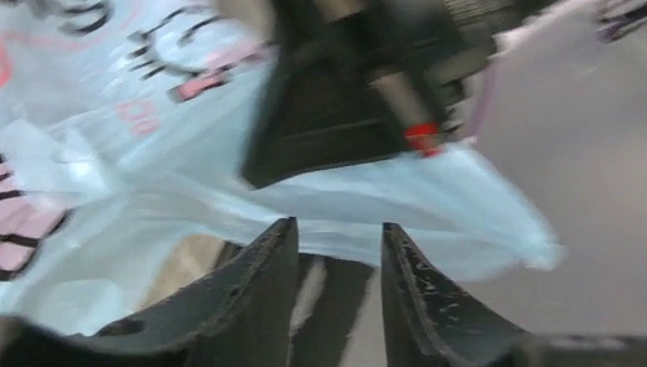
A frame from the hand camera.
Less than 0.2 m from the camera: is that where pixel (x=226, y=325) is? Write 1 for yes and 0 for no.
1
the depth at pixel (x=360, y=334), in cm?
Around 44.2 cm
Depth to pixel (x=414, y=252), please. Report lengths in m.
Around 0.115 m
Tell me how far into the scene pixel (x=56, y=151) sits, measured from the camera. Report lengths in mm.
Around 189 mm
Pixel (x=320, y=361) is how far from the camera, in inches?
Around 16.7 in
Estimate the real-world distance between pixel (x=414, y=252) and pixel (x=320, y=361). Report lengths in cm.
Around 33.4 cm
